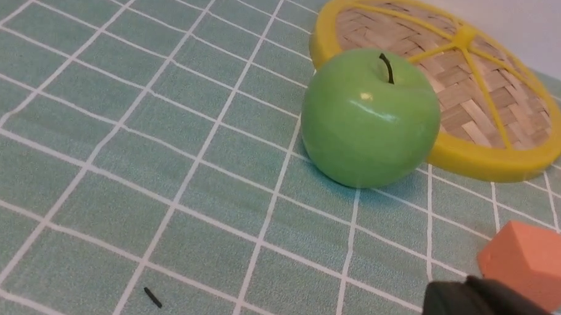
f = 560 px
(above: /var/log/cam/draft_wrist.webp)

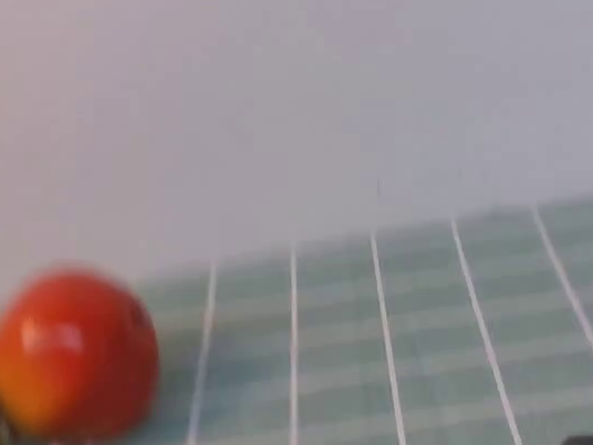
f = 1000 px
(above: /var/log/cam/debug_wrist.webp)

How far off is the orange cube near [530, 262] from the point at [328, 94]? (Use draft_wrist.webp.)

Approx. 14.0 cm.

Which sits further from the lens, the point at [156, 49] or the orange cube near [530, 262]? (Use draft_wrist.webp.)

The point at [156, 49].

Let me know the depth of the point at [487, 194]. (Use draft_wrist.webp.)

Approx. 39.9 cm.

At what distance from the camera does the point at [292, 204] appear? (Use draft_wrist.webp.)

Approx. 31.8 cm.

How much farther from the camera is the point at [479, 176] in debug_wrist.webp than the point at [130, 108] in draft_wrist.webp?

27.4 cm.

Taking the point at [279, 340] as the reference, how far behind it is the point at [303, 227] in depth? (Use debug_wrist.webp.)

Approx. 8.8 cm.

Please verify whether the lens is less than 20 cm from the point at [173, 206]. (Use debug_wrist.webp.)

No.

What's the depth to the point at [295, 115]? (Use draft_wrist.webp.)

Approx. 38.2 cm.

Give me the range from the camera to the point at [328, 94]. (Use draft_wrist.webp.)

Approx. 31.5 cm.

